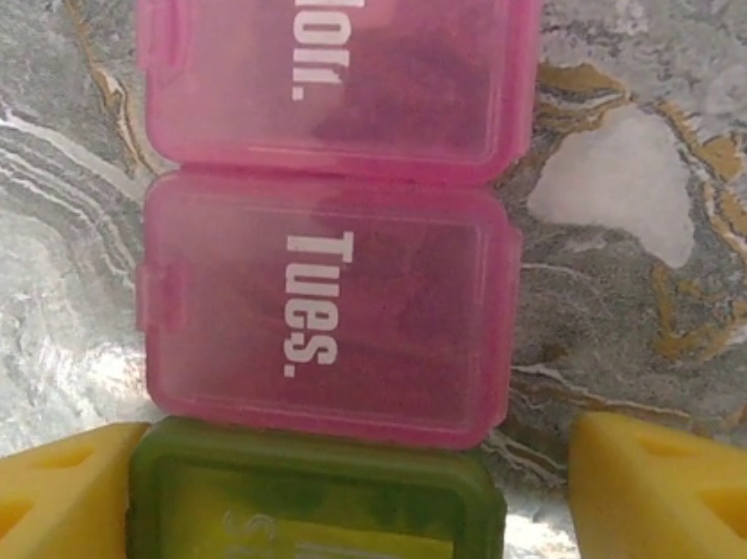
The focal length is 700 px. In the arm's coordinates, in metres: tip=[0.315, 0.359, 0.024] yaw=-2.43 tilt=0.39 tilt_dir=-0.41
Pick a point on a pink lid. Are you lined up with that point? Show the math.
Pink lid: at (311, 304)
Spot straight below the gripper: (364, 452)
Offset right in the image ≈ -0.002 m
Offset up in the image ≈ 0.025 m
Image right, in the arm's axes = (cos(yaw), sin(yaw)) = (cos(-2.43), sin(-2.43)) = (-0.757, -0.653)
Image up, in the arm's axes = (-sin(yaw), cos(yaw)) = (0.653, -0.757)
Move = offset right · image right + offset up · image up = -0.002 · (-0.757, -0.653) + 0.025 · (0.653, -0.757) = (0.018, -0.018) m
New position = tip + move = (0.315, 0.359) + (0.018, -0.018) = (0.333, 0.341) m
Distance to move = √(0.018² + (-0.018)²) = 0.025 m
Lined up (within 0.02 m)? 0.025 ≥ 0.02, so no
